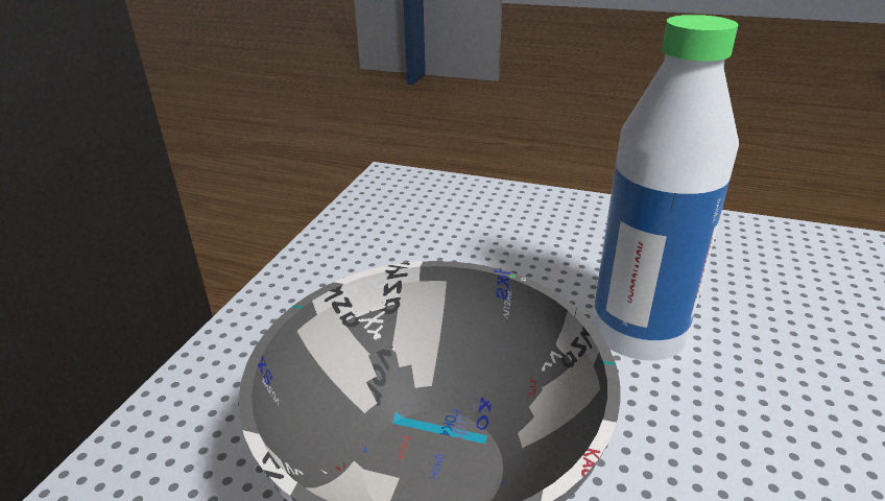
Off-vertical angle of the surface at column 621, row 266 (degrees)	0
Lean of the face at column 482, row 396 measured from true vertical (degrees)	42
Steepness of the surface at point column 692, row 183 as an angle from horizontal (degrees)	90
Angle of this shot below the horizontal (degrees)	33
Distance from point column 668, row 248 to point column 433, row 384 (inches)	5.4
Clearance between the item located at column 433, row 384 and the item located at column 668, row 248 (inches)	2.2
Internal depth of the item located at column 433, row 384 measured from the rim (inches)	2.5
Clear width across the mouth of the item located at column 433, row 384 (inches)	5.5
